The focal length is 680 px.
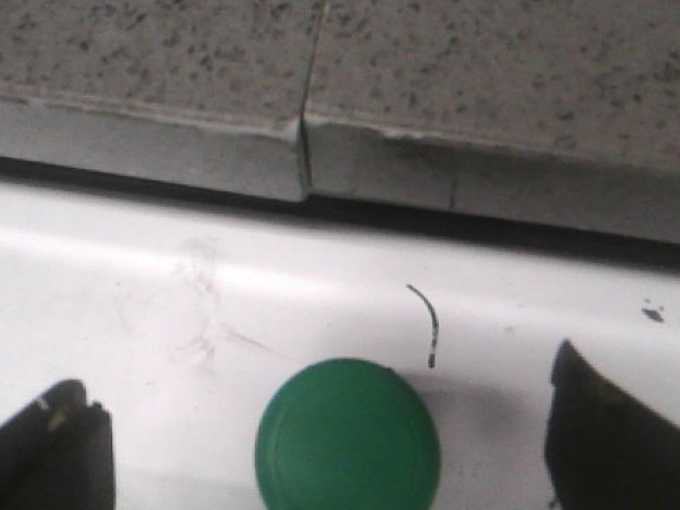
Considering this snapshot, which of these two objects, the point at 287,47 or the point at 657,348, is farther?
the point at 657,348

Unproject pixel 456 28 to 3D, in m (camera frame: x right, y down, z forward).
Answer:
(0.025, -0.048, 0.146)

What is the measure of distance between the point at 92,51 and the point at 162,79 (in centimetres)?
1.7

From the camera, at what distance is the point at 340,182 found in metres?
0.168

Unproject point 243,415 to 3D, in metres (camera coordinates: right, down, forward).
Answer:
(-0.030, 0.050, 0.215)

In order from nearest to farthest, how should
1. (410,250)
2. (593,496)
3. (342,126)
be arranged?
(593,496) < (342,126) < (410,250)

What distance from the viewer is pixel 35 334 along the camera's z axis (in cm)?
22.1

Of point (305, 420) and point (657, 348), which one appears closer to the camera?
point (305, 420)

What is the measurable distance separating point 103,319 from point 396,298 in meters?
0.097

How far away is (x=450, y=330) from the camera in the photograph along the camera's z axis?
8.78 inches

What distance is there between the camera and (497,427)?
0.215 m

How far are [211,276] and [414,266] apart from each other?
6.8 cm

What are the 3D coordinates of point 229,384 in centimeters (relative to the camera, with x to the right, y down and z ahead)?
(-3.5, 4.1, 21.8)

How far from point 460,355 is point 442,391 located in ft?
0.042

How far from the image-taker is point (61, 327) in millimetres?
222

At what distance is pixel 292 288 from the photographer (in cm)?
22.7

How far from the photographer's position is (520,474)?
0.212m

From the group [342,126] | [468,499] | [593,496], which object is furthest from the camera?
[468,499]

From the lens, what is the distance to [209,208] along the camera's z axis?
0.768 ft

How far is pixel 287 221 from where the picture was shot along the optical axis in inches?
9.18

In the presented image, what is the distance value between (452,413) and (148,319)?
10.2cm

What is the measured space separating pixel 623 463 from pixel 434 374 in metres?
0.126

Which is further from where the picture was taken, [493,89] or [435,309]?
[435,309]
